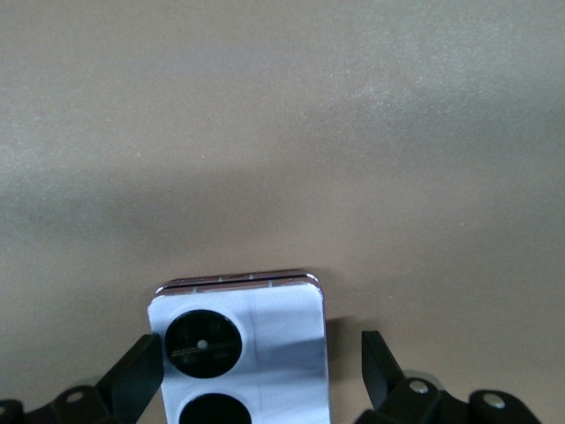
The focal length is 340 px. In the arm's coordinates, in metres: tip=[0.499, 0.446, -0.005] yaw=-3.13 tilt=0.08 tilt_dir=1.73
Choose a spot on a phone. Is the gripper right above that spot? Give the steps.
Phone: at (244, 336)
Where the gripper would land: (262, 337)
Offset right in the image ≈ -0.006 m
Offset up in the image ≈ 0.014 m
Image right, in the arm's axes = (cos(yaw), sin(yaw)) = (cos(-3.13), sin(-3.13)) = (-1.000, -0.012)
Image up, in the arm's axes = (-sin(yaw), cos(yaw)) = (0.012, -1.000)
Move = offset right · image right + offset up · image up = -0.006 · (-1.000, -0.012) + 0.014 · (0.012, -1.000) = (0.006, -0.014) m
Target = tip + move = (0.499, 0.446) + (0.006, -0.014) = (0.505, 0.432) m
Distance to move = √(0.006² + (-0.014)²) = 0.015 m
Lined up (within 0.02 m)? 0.015 < 0.02, so yes
